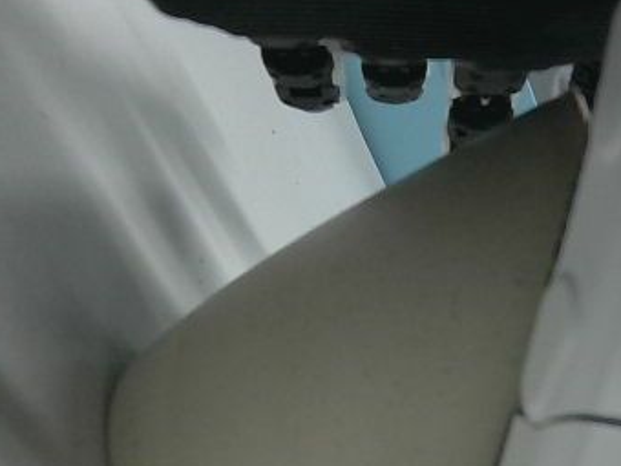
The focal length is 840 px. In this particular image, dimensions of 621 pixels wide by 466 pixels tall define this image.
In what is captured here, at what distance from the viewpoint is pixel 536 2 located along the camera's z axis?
9.9 cm

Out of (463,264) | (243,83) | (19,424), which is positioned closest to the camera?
(463,264)

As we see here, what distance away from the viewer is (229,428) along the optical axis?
15.1 cm

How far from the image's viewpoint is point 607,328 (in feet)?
0.294

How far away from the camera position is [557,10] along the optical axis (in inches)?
3.91

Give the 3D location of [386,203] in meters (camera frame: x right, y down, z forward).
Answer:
(0.012, -0.005, 0.132)

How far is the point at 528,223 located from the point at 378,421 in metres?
0.045

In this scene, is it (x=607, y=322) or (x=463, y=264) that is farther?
(x=463, y=264)

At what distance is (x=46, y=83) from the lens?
206 millimetres

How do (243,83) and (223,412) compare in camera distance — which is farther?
(243,83)

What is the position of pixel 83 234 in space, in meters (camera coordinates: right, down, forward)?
(-0.050, 0.001, 0.194)

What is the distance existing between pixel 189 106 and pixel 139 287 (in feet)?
0.327

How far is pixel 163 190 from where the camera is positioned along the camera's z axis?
0.801 feet

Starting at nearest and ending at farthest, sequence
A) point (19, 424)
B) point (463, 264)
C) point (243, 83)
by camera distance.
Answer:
point (463, 264) < point (19, 424) < point (243, 83)

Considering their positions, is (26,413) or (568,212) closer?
(568,212)

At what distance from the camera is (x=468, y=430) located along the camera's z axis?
13.5cm

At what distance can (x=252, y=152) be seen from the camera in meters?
0.337

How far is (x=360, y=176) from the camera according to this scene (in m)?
0.538

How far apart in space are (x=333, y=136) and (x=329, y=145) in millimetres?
24

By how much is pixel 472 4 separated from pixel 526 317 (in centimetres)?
5.3

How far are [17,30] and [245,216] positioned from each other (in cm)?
11.4

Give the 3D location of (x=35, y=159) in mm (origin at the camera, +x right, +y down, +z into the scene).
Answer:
(-59, -15, 188)
